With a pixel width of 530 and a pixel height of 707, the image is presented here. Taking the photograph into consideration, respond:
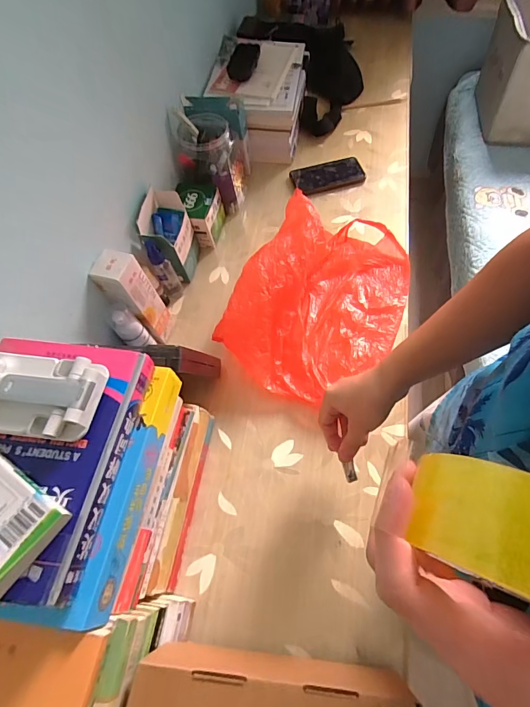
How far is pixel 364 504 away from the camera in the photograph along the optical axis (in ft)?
1.776

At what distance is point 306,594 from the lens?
0.505 m

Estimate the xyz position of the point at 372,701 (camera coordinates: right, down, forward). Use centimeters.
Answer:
(10.0, 30.9, 36.6)

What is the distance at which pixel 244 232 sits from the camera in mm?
774

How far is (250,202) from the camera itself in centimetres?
82.3

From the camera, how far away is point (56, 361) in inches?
14.33

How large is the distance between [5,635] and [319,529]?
0.331 meters

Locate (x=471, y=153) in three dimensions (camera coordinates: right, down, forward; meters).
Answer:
(0.631, -0.609, 1.087)

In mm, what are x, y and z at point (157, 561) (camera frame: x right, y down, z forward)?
(-116, 236, 494)

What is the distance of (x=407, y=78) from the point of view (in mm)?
923

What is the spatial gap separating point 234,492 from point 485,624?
0.428m

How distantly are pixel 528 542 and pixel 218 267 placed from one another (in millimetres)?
672

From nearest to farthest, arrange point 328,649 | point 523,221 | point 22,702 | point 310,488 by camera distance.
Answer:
point 22,702 < point 328,649 < point 310,488 < point 523,221

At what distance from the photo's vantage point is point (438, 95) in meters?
1.309

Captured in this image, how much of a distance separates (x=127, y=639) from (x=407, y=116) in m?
1.034

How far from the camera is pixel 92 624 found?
33.5 centimetres

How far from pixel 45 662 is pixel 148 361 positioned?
0.748ft

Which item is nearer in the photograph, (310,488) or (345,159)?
(310,488)

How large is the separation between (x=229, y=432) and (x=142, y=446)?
226 mm

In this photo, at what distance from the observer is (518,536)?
146mm

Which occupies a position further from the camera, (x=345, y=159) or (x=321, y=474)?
(x=345, y=159)

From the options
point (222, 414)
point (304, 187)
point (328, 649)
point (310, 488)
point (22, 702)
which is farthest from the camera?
point (304, 187)
